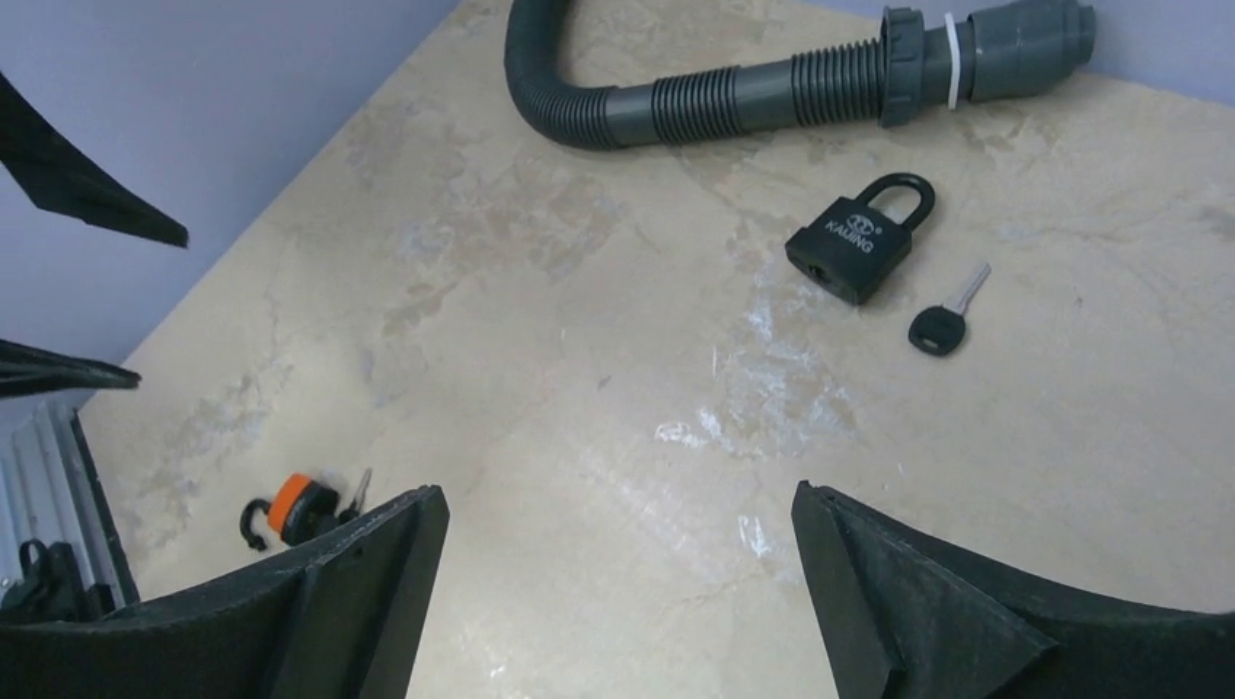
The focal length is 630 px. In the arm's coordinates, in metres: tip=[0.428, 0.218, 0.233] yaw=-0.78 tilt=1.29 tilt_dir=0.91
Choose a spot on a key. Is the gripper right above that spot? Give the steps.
Key: pixel (937, 328)
Spot straight below the gripper: (777, 627)
Offset right in the image ≈ 0.109 m
Offset up in the image ≈ 0.144 m
Image right, in the arm's axes = (cos(yaw), sin(yaw)) = (cos(-0.78), sin(-0.78)) = (0.711, -0.703)
Image up, in the arm's axes = (-sin(yaw), cos(yaw)) = (0.703, 0.711)
Move = offset right * image right + offset up * image up = 0.109 * (0.711, -0.703) + 0.144 * (0.703, 0.711) = (0.179, 0.026) m
New position = tip + move = (0.428, 0.218) + (0.179, 0.026) = (0.607, 0.244) m
Distance to move = sqrt(0.179^2 + 0.026^2) = 0.181 m
Lined up (within 0.02 m)? 0.181 >= 0.02, so no
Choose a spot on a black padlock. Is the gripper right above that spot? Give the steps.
Black padlock: pixel (846, 251)
Spot straight below the gripper: (777, 627)
Offset right in the image ≈ 0.071 m
Offset up in the image ≈ 0.191 m
Image right, in the arm's axes = (cos(yaw), sin(yaw)) = (cos(-0.78), sin(-0.78)) = (0.711, -0.703)
Image up, in the arm's axes = (-sin(yaw), cos(yaw)) = (0.703, 0.711)
Move = offset right * image right + offset up * image up = 0.071 * (0.711, -0.703) + 0.191 * (0.703, 0.711) = (0.185, 0.086) m
New position = tip + move = (0.428, 0.218) + (0.185, 0.086) = (0.613, 0.304) m
Distance to move = sqrt(0.185^2 + 0.086^2) = 0.204 m
Lined up (within 0.02 m)? 0.204 >= 0.02, so no
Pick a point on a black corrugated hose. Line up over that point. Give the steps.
Black corrugated hose: pixel (1023, 42)
Spot straight below the gripper: (777, 627)
Offset right in the image ≈ 0.188 m
Offset up in the image ≈ 0.287 m
Image right, in the arm's axes = (cos(yaw), sin(yaw)) = (cos(-0.78), sin(-0.78)) = (0.711, -0.703)
Image up, in the arm's axes = (-sin(yaw), cos(yaw)) = (0.703, 0.711)
Move = offset right * image right + offset up * image up = 0.188 * (0.711, -0.703) + 0.287 * (0.703, 0.711) = (0.335, 0.072) m
New position = tip + move = (0.428, 0.218) + (0.335, 0.072) = (0.763, 0.290) m
Distance to move = sqrt(0.335^2 + 0.072^2) = 0.343 m
Lined up already (within 0.02 m)? 0.343 >= 0.02, so no
